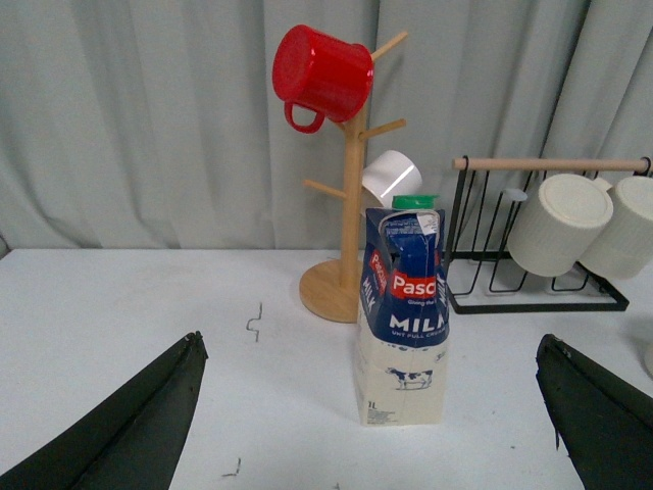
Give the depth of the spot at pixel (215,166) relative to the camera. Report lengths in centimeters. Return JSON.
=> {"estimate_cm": 52.8}
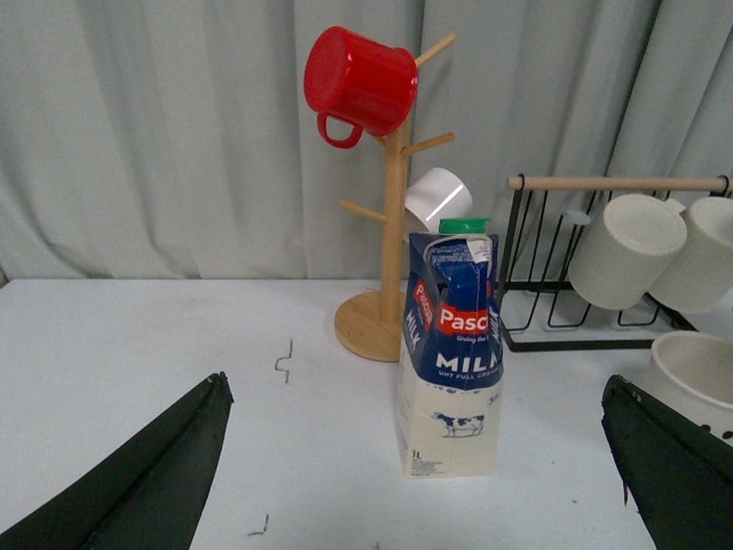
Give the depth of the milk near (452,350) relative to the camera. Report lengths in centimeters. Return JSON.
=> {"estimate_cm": 27.9}
